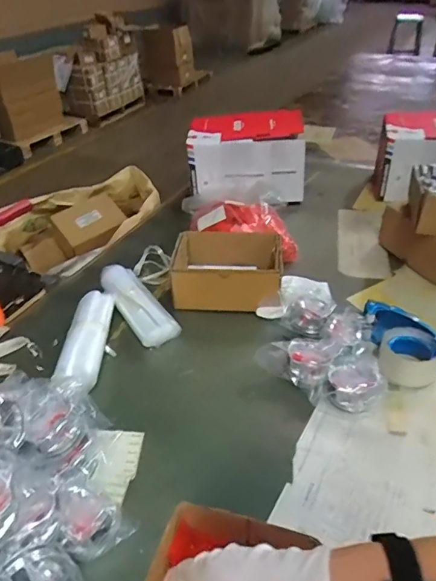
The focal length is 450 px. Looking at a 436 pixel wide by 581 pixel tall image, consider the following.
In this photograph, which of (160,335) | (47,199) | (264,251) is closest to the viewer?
(160,335)

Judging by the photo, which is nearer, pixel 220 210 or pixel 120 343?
pixel 120 343

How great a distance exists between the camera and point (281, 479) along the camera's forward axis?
1.929 feet

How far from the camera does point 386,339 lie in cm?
71.3

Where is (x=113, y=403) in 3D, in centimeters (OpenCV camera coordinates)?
(-15.9, 17.2, 68.3)

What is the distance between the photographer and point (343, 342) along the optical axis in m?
0.697

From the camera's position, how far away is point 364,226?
105.6 centimetres

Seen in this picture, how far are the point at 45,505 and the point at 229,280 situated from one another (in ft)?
1.477

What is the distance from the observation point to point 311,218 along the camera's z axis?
1142mm

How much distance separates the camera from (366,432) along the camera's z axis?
2.059 ft

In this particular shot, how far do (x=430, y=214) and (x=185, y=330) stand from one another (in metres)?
0.494

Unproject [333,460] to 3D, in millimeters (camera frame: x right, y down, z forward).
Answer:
(153, 225, 595)

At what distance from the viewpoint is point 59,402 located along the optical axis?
58.4 centimetres

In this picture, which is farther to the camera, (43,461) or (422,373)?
(422,373)

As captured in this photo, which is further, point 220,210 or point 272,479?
point 220,210

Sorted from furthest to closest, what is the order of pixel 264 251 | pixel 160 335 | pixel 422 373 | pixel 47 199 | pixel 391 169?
pixel 47 199 → pixel 391 169 → pixel 264 251 → pixel 160 335 → pixel 422 373

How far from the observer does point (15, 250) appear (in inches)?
53.23

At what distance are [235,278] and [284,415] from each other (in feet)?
0.838

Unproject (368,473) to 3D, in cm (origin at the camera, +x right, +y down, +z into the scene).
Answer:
(19.5, 23.6, 58.1)

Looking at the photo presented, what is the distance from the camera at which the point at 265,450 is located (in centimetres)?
62.7

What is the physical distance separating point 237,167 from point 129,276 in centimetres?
42.9

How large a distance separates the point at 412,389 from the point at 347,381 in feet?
0.340

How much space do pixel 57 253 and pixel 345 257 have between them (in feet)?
2.958
